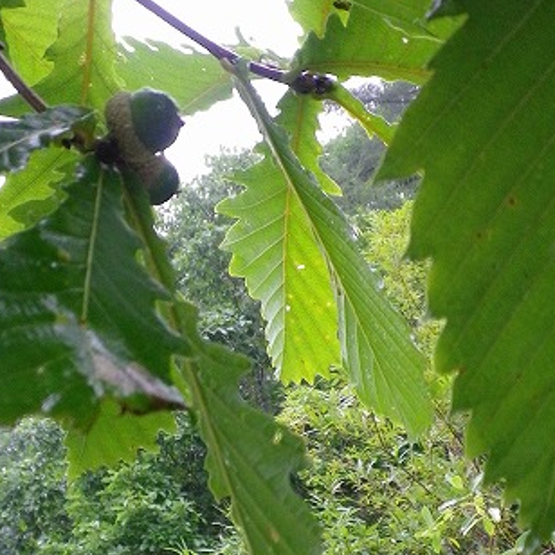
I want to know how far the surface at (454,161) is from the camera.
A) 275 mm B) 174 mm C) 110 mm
A) 275 mm
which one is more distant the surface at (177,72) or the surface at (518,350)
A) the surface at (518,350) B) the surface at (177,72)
B) the surface at (177,72)
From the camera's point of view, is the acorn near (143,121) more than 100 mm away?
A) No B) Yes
B) Yes
